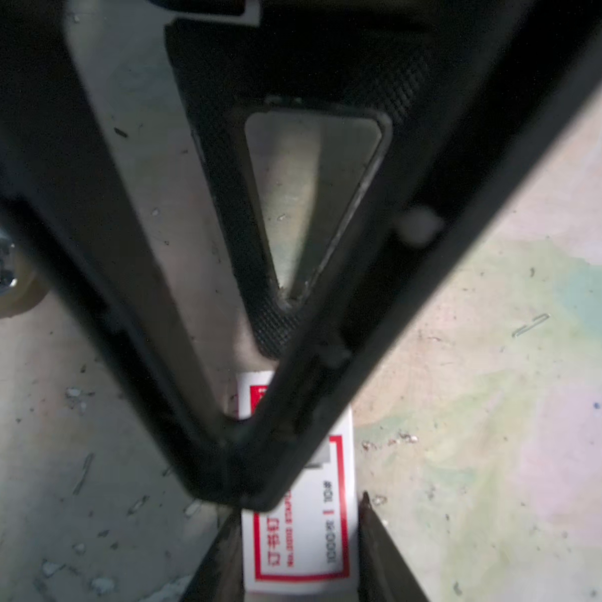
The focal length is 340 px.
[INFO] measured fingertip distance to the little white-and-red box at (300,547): 1.0 cm
